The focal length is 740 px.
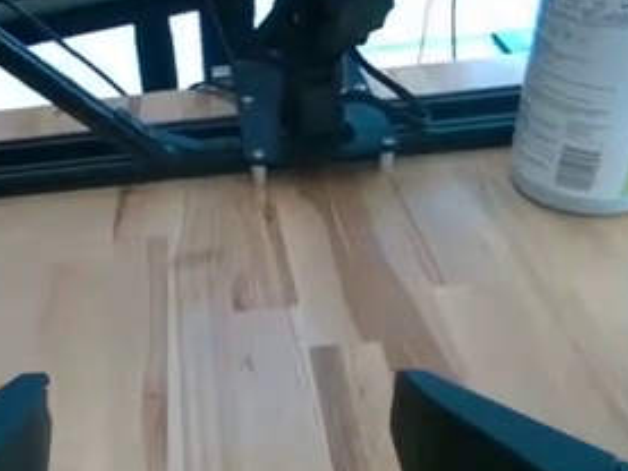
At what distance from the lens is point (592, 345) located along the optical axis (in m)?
0.468

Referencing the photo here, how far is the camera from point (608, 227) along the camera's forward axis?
56.6cm

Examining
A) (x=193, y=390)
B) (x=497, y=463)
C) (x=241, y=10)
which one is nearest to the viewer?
(x=497, y=463)

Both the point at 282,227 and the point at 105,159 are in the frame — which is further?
the point at 105,159

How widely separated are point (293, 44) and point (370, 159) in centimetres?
11.8

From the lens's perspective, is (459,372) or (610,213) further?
(610,213)

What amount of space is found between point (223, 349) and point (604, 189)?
11.53 inches

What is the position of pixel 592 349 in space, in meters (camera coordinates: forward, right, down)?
(0.465, 0.159, 0.068)

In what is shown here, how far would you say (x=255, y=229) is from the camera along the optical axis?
0.565 metres

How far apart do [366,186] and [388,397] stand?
22.6cm

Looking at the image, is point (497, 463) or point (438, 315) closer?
point (497, 463)

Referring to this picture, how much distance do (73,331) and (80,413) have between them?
7.4cm

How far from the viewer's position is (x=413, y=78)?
0.754m

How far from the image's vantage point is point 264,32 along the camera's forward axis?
0.608m

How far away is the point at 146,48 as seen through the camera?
94.8 cm

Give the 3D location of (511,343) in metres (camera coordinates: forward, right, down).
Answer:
(0.469, 0.115, 0.065)

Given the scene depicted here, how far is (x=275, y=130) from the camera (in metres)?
0.639

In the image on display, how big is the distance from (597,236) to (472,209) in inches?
3.33

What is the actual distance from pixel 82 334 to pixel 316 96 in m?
0.280

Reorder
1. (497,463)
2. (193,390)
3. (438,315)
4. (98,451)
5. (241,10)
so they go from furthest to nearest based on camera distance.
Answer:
(241,10) > (438,315) > (193,390) > (98,451) > (497,463)

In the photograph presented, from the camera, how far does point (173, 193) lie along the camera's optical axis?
1.998ft

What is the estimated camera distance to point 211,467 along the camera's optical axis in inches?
15.14

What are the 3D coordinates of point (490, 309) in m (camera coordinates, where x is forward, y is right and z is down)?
(0.494, 0.108, 0.047)
